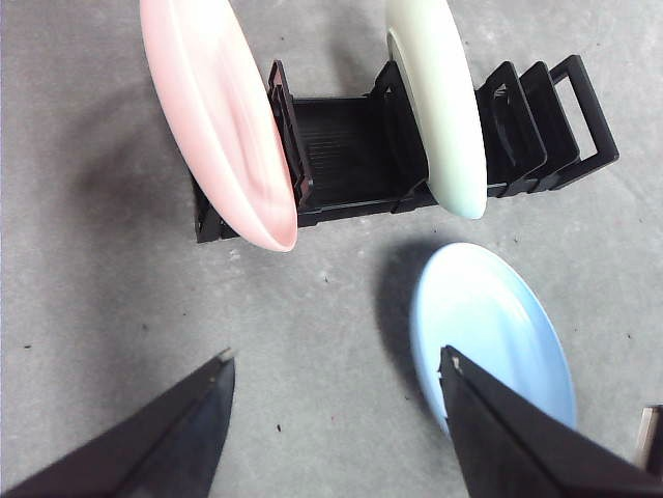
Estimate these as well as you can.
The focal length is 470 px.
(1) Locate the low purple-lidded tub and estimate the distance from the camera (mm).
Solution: I can't find the low purple-lidded tub in this picture.
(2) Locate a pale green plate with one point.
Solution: (440,103)
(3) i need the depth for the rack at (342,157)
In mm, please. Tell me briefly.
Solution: From the viewpoint of this photo, the rack at (342,157) is 437 millimetres away.
